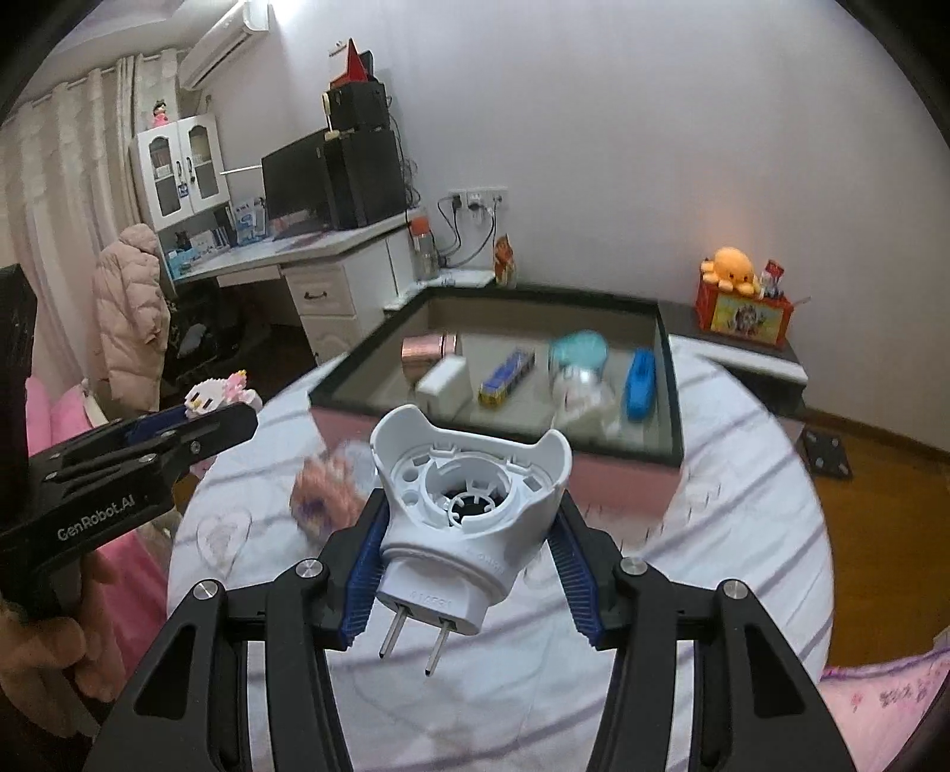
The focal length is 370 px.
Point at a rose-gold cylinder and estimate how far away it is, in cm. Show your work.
Location: (420, 350)
Endpoints: (402, 367), (451, 333)
Size in the image = √((451 - 402)² + (367 - 333)²) = 60 px
True size ≈ 5.6 cm
Distance = focal length × true size / size in the image = 370 × 5.6 / 60 = 34.5 cm
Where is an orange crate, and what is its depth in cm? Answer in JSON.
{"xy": [760, 320], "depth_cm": 87.6}
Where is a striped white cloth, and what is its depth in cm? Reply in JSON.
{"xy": [512, 698], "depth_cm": 14.4}
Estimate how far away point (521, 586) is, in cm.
19.8
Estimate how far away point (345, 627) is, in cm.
6.6
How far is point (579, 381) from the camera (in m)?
0.266
